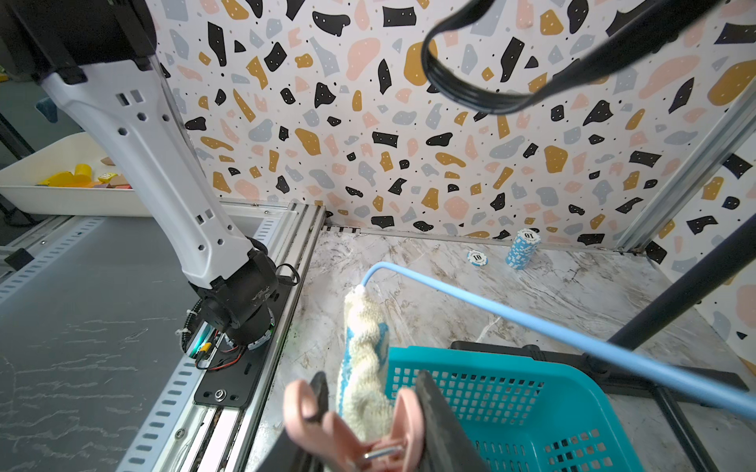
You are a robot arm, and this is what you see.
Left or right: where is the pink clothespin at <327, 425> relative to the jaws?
From what I can see, left.
